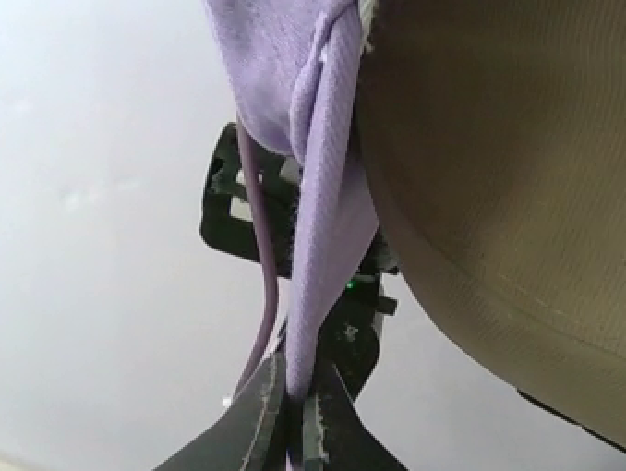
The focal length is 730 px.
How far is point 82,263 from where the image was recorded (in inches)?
33.61

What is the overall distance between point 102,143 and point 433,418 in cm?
49.6

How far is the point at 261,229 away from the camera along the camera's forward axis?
406mm

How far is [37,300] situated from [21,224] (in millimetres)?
93

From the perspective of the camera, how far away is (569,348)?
173 mm

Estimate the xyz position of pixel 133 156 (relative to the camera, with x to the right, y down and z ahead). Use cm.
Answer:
(-19.8, -8.7, 81.5)

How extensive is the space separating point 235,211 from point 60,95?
0.47m

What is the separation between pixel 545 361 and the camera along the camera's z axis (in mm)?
180

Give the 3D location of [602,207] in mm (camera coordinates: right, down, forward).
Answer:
(63, -6, 156)

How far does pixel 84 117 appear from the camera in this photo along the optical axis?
2.650 ft

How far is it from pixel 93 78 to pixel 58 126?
6.9 cm

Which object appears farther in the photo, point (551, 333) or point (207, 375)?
point (207, 375)

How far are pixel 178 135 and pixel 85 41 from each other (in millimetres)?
135

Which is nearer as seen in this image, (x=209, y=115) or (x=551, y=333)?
(x=551, y=333)

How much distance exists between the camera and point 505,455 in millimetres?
859

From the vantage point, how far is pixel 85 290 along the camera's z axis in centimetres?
86.2

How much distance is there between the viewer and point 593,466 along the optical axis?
0.85m

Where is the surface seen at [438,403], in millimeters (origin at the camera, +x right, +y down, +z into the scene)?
(150, 200, 845)

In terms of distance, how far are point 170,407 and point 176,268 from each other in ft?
0.59

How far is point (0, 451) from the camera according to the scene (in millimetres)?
931
